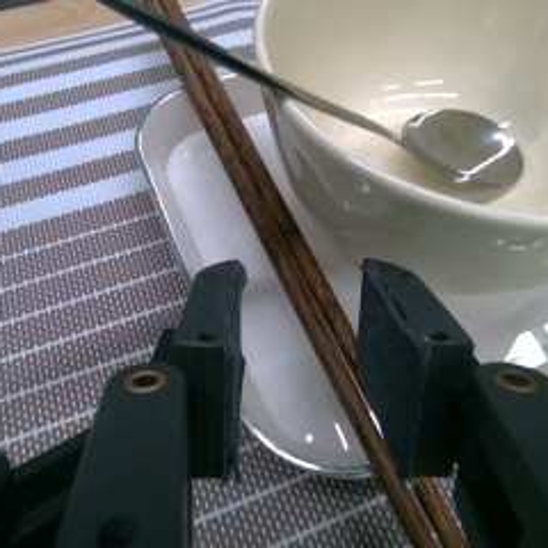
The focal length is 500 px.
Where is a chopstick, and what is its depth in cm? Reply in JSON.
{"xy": [329, 332], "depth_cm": 12.0}
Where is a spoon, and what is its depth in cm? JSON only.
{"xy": [457, 142], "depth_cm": 17.3}
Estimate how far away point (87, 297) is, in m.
0.16
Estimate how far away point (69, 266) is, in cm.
16.8
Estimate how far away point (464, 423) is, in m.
0.07
